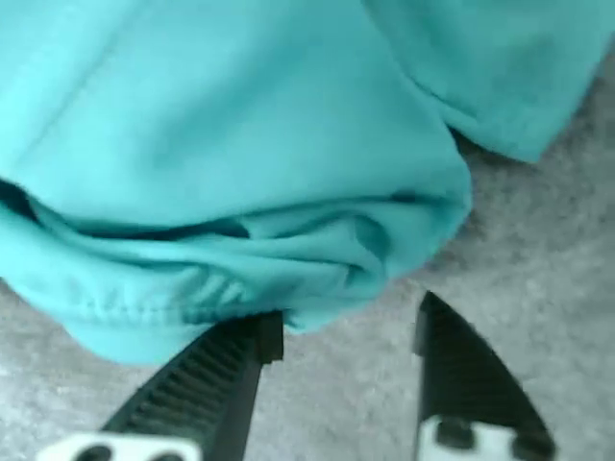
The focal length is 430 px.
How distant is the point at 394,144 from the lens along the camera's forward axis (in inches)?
3.53

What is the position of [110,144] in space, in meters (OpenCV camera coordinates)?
(-0.032, -0.014, 0.071)

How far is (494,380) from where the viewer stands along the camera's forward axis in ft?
0.299

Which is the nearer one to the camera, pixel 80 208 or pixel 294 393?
pixel 80 208

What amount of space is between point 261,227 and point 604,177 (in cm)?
10.4

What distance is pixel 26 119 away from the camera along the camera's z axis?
0.218 ft

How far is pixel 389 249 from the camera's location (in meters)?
0.110

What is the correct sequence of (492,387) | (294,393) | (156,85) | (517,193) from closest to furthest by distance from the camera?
(156,85)
(492,387)
(517,193)
(294,393)

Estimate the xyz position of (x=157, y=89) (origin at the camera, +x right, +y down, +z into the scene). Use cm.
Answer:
(-2.3, -2.2, 6.7)

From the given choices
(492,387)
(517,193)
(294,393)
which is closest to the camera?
(492,387)

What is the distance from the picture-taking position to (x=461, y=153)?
0.127 m

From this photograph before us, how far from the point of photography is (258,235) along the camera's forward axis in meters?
0.090

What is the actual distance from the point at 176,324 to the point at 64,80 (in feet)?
0.157

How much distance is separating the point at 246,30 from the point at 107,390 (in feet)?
0.494

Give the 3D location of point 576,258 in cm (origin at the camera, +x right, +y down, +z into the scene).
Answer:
(8.4, 0.8, 13.5)

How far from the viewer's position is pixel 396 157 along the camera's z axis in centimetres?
9.2

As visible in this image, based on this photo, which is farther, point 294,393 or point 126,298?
point 294,393

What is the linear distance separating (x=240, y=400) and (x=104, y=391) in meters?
0.097

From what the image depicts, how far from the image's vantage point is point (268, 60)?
69 mm

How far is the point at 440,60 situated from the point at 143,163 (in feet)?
0.236

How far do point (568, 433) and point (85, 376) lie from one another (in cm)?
17.8

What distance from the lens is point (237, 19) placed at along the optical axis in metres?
0.063

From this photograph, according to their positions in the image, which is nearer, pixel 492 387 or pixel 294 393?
pixel 492 387
